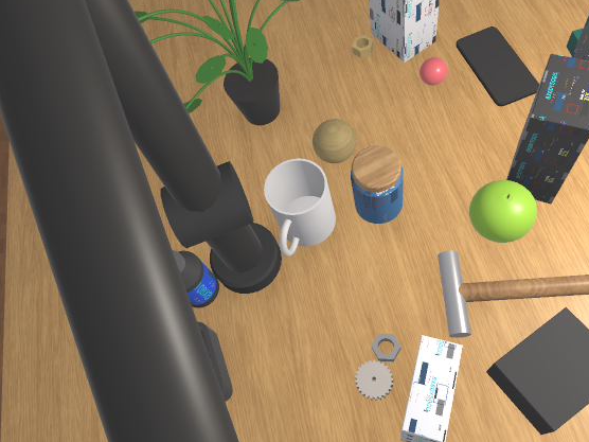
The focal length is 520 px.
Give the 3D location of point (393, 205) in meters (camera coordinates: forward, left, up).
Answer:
(0.717, -0.135, 0.022)

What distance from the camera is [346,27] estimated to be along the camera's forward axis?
93.5cm

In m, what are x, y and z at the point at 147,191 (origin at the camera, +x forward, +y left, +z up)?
(0.267, 0.075, 0.015)

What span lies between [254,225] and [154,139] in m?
0.299

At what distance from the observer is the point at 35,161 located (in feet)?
0.810

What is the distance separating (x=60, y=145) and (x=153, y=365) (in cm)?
11.1

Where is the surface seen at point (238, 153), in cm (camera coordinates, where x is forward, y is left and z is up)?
(86.0, 9.1, 11.1)

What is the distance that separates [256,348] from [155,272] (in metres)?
0.490

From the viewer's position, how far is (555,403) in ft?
1.876

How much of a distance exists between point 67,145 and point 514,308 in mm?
603

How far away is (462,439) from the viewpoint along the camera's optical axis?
0.626 metres

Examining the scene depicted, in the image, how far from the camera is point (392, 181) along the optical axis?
2.187 ft

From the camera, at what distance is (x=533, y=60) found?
836 mm

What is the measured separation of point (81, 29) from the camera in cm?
26.5

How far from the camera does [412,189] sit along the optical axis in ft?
2.550

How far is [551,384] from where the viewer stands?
58.0 centimetres

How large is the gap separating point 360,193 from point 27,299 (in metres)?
0.544
